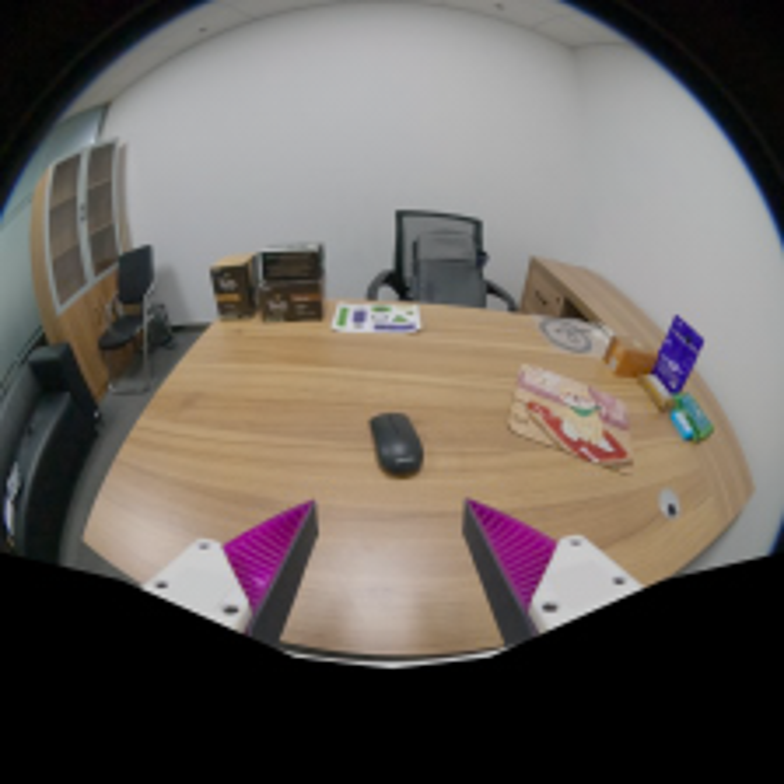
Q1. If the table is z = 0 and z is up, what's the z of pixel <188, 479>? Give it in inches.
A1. 0.0 in

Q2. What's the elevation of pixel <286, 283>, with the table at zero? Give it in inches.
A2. 3.7 in

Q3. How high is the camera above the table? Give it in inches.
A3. 13.5 in

